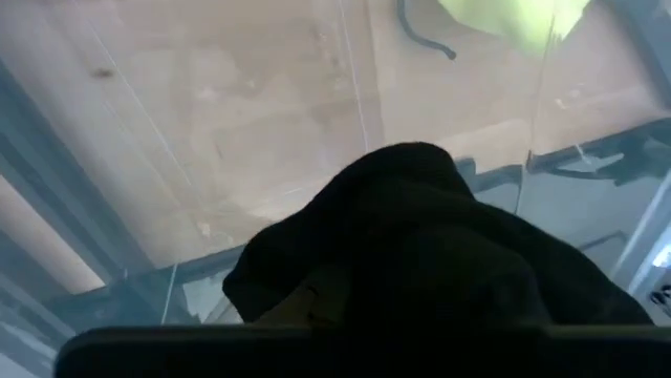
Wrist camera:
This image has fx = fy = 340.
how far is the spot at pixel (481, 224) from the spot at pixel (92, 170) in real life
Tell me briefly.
Straight line: 21 centimeters.

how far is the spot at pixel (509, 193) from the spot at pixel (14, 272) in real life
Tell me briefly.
Straight line: 38 centimeters.

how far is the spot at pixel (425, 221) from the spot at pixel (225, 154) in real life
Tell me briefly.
Straight line: 16 centimeters.

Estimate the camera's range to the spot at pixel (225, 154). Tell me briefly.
About 21 centimeters.

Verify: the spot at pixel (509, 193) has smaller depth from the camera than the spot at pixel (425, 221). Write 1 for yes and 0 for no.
0

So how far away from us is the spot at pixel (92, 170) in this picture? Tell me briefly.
19 centimeters from the camera.

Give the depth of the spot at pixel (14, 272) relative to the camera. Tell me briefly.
22 centimeters.

